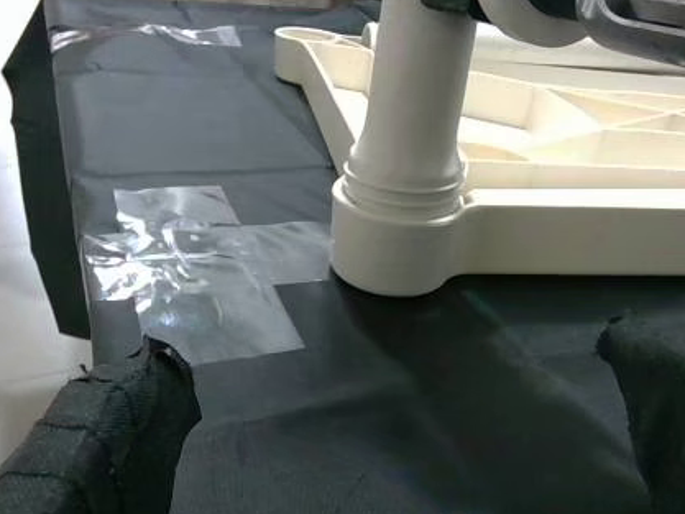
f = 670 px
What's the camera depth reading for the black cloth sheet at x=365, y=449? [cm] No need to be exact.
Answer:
approx. 18 cm
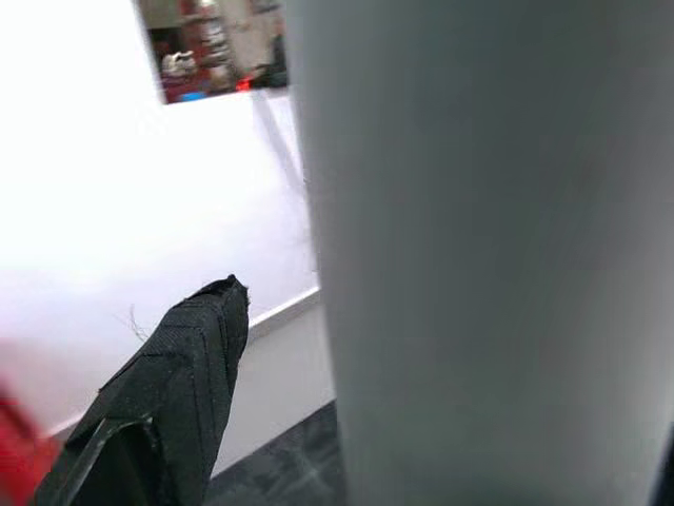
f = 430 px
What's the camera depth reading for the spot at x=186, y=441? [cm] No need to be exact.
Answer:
approx. 7 cm
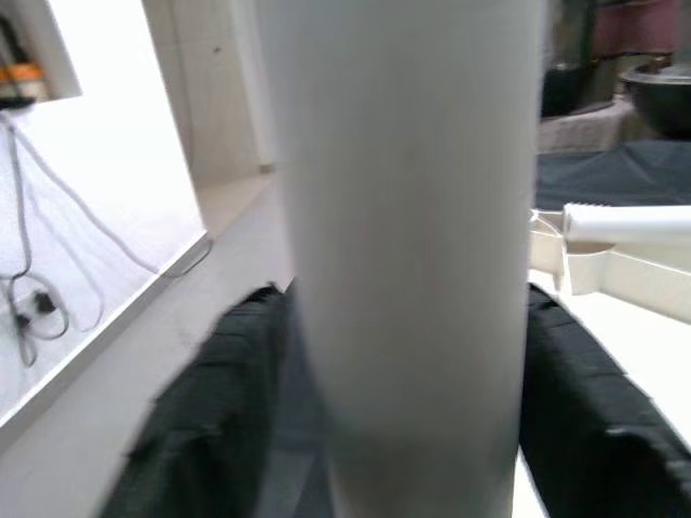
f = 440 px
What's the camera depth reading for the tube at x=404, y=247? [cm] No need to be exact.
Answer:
approx. 6 cm
